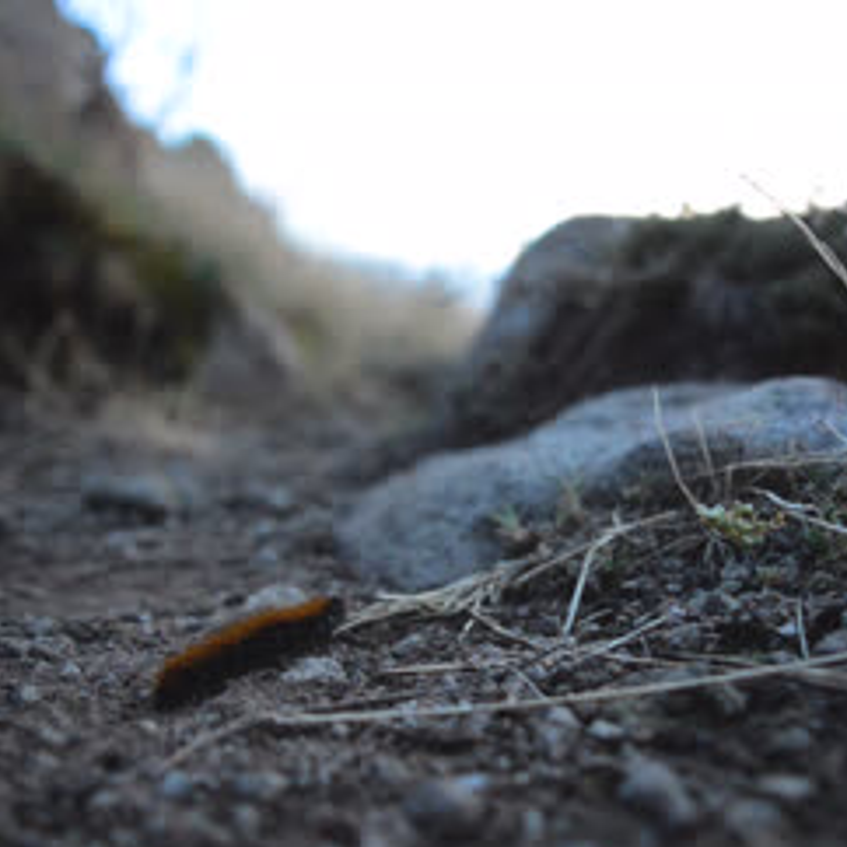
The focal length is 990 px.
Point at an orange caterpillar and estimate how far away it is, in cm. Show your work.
Location: (243, 649)
Endpoints: (155, 691), (337, 603)
Apparent size = sqrt((337 - 155)^2 + (691 - 603)^2) = 202 px
Real size ≈ 6.2 cm
Distance = focal length * real size / apparent size = 990 * 6.2 / 202 = 30.4 cm
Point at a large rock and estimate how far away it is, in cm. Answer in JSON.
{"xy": [722, 428], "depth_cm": 37.2}
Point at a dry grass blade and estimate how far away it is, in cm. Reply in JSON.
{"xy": [656, 691], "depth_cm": 26.0}
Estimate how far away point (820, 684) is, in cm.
24.9
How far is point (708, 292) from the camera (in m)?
0.501
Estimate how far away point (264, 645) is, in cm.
31.1
